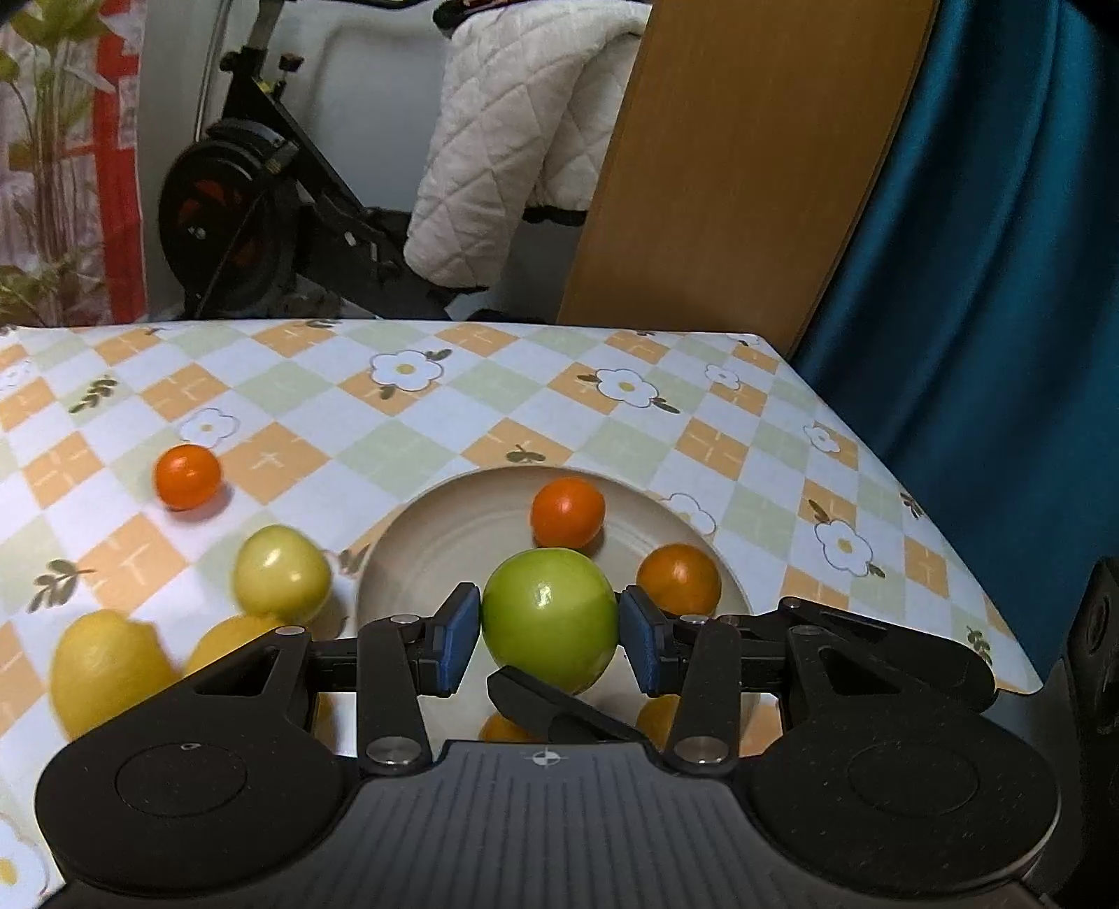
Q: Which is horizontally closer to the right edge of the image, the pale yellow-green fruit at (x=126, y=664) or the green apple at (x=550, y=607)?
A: the green apple
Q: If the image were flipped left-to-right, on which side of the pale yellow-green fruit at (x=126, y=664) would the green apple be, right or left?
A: left
